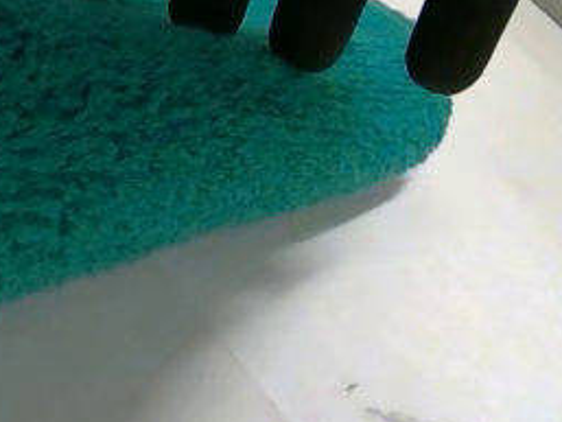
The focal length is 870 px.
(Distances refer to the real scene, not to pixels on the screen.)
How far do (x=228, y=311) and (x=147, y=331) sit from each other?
0.023 metres

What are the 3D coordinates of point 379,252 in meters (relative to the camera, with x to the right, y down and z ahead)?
(0.024, 0.011, 0.229)

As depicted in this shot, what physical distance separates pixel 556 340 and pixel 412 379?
0.078m

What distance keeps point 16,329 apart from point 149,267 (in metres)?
0.037

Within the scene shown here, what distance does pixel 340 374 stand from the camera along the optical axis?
18.5 centimetres

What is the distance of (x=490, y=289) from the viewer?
25.7cm

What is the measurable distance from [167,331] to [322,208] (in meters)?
0.074

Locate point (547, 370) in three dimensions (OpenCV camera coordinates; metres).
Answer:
(0.069, 0.042, 0.246)

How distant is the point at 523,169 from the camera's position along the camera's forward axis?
0.352 meters

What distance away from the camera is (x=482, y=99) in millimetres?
380

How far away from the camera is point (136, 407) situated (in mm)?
144

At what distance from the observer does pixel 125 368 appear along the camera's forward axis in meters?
0.148

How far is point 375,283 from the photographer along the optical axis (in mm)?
218

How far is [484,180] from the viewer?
312 mm

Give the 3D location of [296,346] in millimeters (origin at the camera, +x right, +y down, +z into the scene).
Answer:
(3, 28, 182)

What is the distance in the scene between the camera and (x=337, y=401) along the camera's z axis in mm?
180
